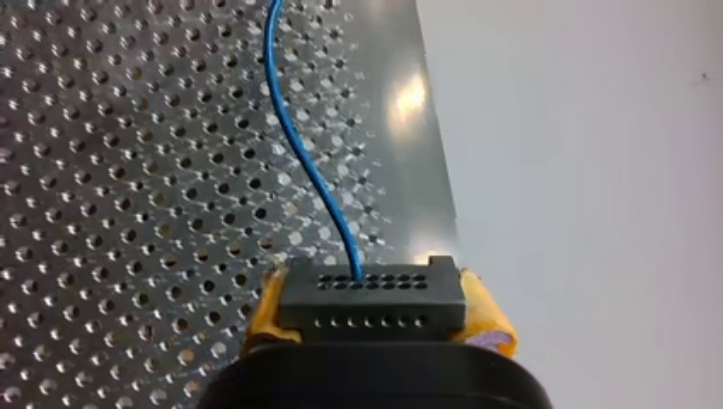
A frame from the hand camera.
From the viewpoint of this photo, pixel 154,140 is 0.326 meters away.
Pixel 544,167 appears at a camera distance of 0.379 meters.
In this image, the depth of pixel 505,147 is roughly 0.373 meters.
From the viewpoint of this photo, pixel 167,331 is 0.321 meters away.
